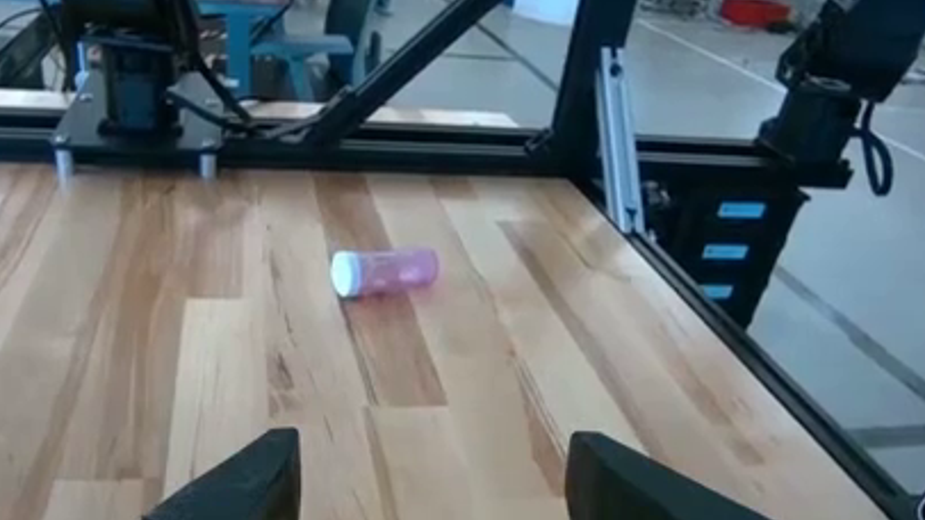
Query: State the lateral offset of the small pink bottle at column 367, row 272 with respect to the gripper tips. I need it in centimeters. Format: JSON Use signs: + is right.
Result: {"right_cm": -1.9}
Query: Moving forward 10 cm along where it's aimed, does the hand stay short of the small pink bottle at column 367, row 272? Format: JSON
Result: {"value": true}
